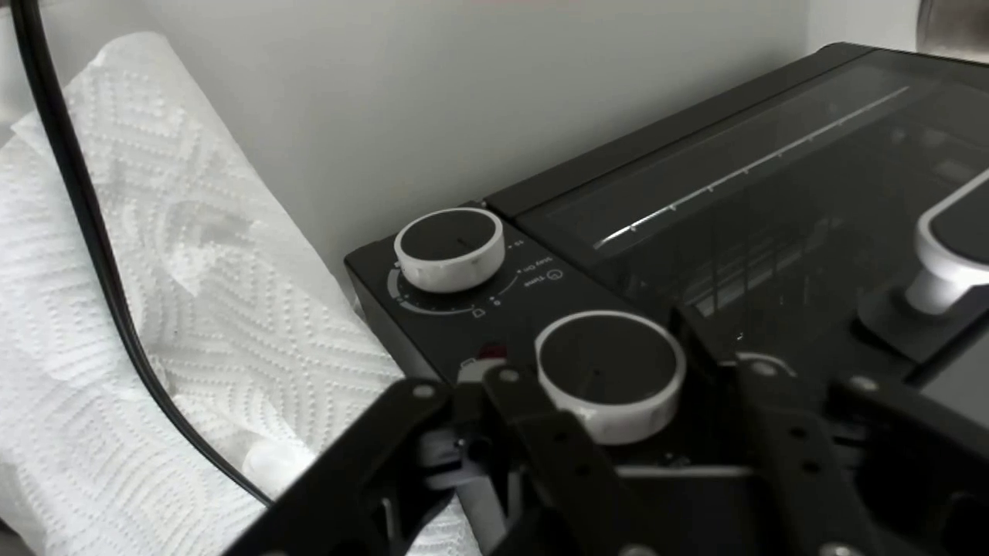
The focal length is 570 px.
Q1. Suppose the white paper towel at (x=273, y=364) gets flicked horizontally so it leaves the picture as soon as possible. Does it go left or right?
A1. Left.

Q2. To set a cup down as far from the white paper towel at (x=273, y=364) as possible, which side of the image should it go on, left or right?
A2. Right.

